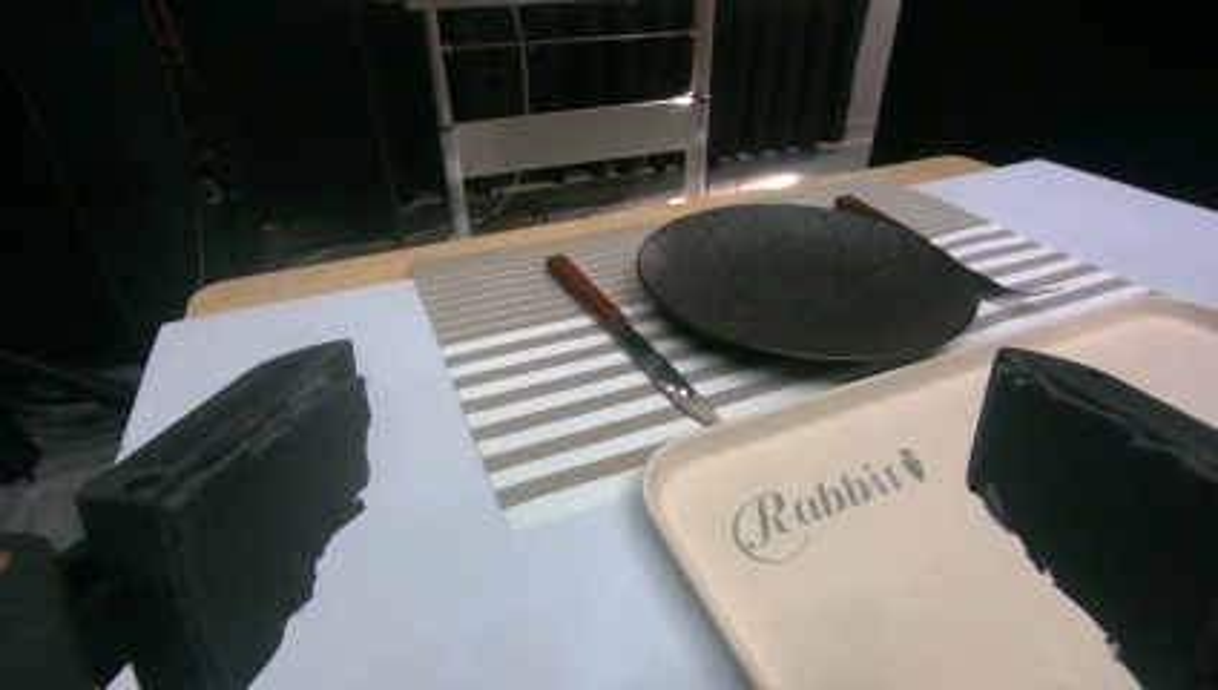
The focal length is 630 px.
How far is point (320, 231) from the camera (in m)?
1.866
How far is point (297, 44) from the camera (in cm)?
152.1
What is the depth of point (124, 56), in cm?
108.7
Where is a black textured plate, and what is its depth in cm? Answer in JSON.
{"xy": [797, 280], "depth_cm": 41.5}
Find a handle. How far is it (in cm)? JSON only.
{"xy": [564, 271], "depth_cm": 42.6}
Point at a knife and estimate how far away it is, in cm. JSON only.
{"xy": [665, 378], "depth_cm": 33.7}
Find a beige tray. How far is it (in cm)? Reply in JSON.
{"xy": [894, 596], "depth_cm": 22.6}
